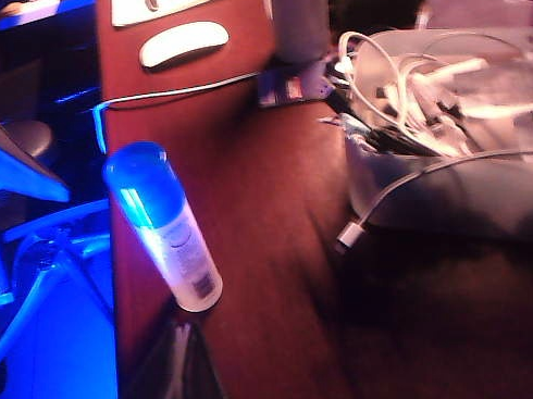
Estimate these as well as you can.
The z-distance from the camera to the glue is 0.30 m.
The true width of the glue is 0.04 m.
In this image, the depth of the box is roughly 0.35 m.
